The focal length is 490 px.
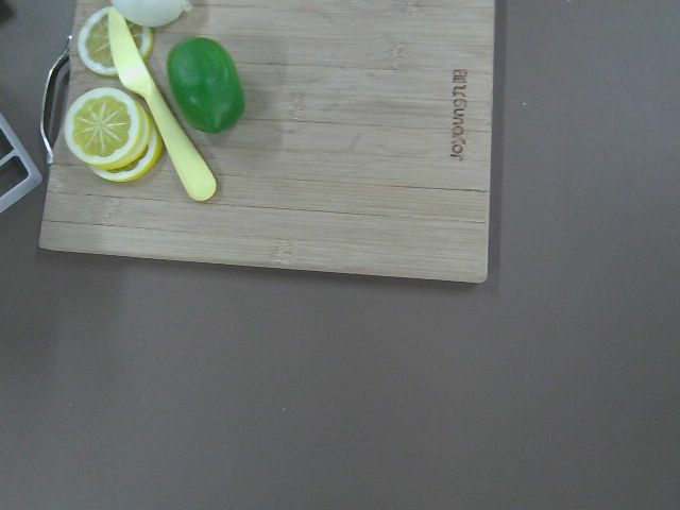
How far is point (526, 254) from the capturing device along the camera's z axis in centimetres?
35.8

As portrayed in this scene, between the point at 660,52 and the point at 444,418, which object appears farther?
the point at 660,52

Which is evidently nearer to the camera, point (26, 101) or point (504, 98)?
point (504, 98)

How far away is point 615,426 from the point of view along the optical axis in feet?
1.111

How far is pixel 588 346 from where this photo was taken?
1.138 ft

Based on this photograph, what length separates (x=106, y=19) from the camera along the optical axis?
0.384 metres

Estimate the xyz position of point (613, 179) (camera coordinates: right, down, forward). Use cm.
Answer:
(20.0, -5.8, 36.2)

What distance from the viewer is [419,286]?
361mm

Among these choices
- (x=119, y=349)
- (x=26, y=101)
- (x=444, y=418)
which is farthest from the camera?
(x=26, y=101)

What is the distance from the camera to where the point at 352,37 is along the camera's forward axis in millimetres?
375

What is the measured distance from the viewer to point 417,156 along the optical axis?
359 millimetres

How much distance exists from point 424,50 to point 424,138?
2.73 inches

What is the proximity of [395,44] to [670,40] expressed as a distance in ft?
0.689

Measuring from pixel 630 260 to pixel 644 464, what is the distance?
0.459 feet

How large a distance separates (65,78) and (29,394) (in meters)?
0.252

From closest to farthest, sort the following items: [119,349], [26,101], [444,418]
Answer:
[444,418]
[119,349]
[26,101]

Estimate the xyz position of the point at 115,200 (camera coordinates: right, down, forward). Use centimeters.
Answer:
(-16.8, -4.3, 36.9)

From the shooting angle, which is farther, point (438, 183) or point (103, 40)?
point (103, 40)

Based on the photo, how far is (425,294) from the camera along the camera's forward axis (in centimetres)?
35.9

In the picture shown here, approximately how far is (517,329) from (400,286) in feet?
0.291

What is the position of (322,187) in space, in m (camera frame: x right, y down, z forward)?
(-0.013, -0.051, 0.360)

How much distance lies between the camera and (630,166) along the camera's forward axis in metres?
0.362

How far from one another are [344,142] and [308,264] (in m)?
0.093
